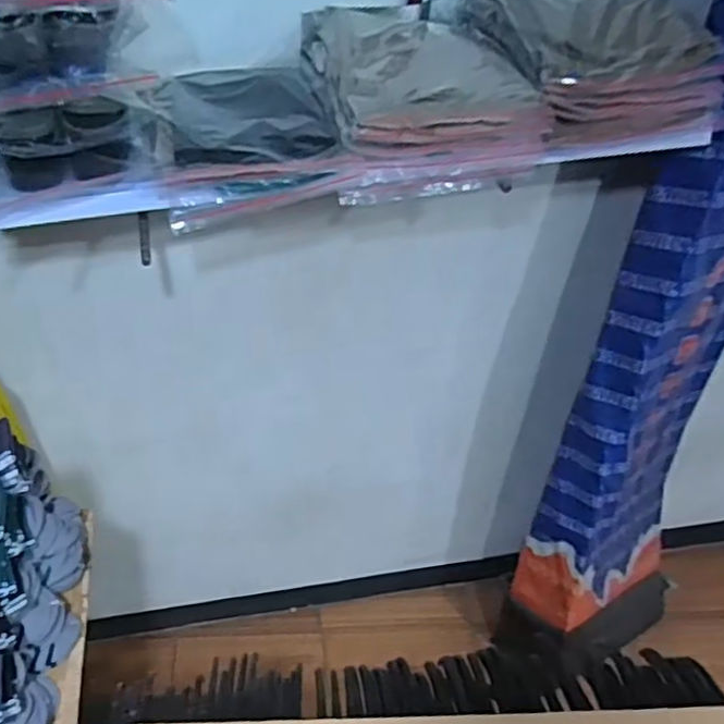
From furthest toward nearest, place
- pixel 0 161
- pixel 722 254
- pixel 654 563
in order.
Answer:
pixel 654 563
pixel 722 254
pixel 0 161

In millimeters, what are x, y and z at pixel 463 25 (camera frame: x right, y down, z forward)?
(152, -569, 1418)

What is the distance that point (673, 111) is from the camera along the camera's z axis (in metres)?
1.25

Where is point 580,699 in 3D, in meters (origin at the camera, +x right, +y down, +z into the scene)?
(0.291, 0.465, 0.945)

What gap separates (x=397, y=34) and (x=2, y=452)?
995 mm

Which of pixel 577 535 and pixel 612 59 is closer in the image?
pixel 612 59

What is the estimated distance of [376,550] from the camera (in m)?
1.81

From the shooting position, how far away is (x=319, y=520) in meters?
1.77

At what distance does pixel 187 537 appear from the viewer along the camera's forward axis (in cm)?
166.5

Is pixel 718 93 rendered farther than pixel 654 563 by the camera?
No

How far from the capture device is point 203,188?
1.05m

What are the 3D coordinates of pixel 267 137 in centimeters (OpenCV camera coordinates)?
(-15.1, -31.4, 107.6)

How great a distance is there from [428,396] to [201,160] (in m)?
0.87

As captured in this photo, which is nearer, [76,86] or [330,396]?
[76,86]

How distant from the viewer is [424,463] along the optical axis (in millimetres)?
1785

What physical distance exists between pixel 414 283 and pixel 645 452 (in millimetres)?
625

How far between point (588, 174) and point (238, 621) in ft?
4.20

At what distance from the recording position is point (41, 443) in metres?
1.45

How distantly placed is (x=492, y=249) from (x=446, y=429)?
0.43 metres

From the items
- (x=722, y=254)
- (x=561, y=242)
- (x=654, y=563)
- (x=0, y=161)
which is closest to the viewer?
(x=0, y=161)

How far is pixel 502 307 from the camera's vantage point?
1.65 m

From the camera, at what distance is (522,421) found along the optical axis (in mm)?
1767

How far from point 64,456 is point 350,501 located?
0.73 meters
